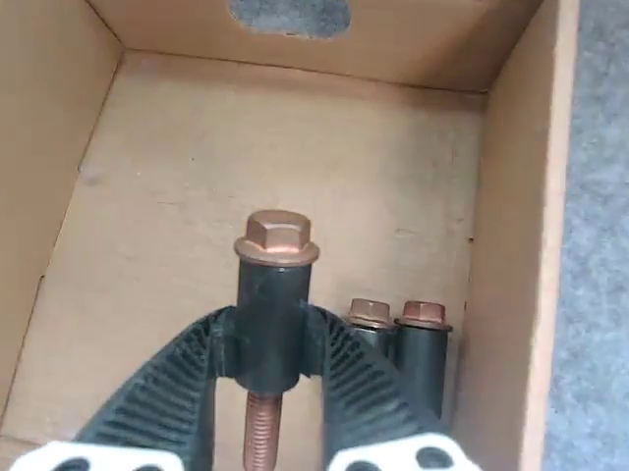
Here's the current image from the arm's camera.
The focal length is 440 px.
Which one is more distant from the lens: point (340, 366) or point (334, 165)?
=> The farther one is point (334, 165).
I'm trying to figure out if point (542, 317) or point (263, 173) is closer to the camera. Which?
=> Looks like point (542, 317).
Checking: how far is point (173, 376) from my camera right now?
=> About 9.3 centimeters.
